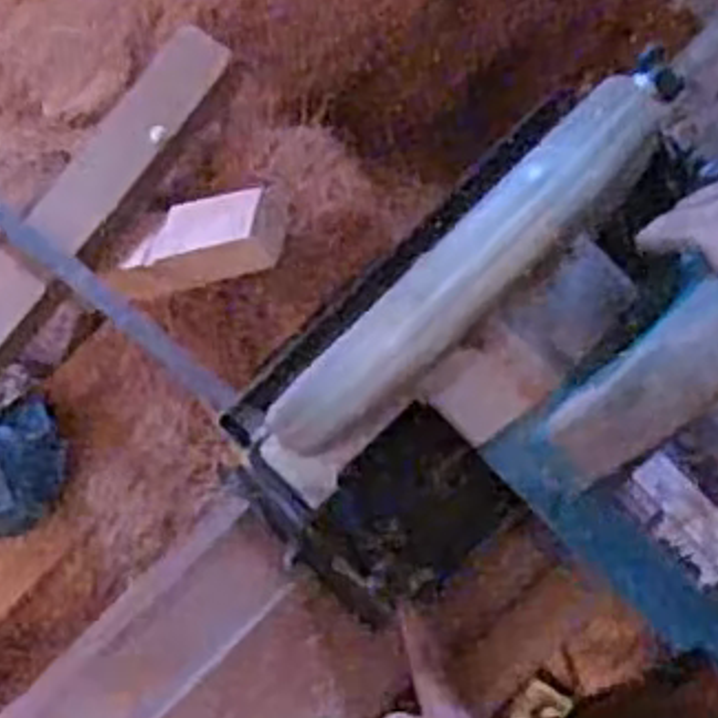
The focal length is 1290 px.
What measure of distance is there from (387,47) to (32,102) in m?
0.22

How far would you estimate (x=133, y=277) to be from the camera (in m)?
0.65

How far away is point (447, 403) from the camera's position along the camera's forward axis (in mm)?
545

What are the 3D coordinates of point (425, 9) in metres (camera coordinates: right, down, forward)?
(0.041, -0.217, 0.792)

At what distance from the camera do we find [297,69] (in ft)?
2.47

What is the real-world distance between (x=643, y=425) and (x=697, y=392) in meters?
0.02

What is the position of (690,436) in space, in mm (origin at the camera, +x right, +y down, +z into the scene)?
(134, 31, 533)

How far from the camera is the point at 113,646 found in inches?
24.88

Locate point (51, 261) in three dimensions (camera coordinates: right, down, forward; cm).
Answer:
(-15.5, -4.9, 63.9)

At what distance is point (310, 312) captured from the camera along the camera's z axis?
0.68m

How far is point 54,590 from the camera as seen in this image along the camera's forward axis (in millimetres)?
698

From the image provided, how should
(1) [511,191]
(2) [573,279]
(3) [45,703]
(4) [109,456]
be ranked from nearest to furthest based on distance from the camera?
(1) [511,191]
(2) [573,279]
(3) [45,703]
(4) [109,456]

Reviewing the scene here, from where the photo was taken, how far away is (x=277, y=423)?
56.1cm

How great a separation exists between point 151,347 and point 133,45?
18.1 centimetres

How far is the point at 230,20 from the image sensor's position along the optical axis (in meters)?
0.73

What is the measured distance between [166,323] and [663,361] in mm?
291

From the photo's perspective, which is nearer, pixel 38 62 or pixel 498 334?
pixel 498 334

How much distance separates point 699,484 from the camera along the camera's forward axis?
0.53 m

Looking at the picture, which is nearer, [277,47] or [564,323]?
[564,323]

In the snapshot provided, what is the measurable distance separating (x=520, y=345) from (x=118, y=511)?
27.7cm

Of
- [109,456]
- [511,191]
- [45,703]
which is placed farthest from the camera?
[109,456]

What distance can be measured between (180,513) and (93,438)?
62 millimetres

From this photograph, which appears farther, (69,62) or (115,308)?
(69,62)
